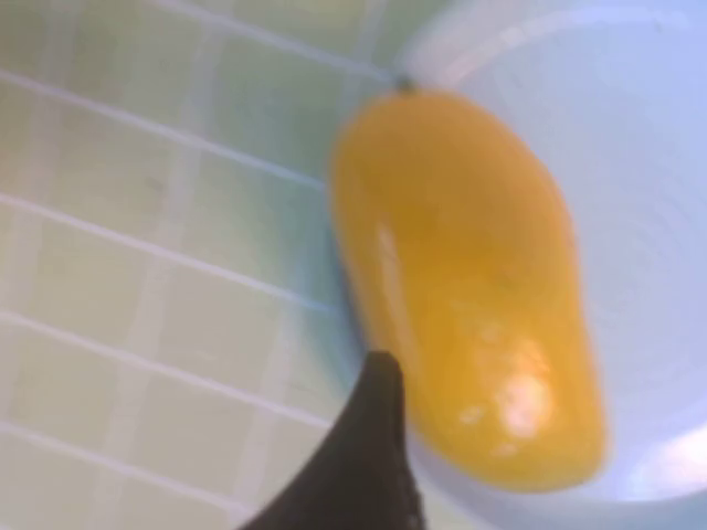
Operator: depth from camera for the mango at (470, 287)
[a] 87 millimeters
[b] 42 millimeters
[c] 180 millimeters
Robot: [c] 180 millimeters
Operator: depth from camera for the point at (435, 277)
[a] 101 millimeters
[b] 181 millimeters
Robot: [b] 181 millimeters
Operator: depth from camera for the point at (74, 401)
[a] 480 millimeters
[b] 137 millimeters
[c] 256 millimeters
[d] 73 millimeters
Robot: [c] 256 millimeters
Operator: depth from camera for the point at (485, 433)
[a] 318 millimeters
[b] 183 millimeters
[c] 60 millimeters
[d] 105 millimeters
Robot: [b] 183 millimeters
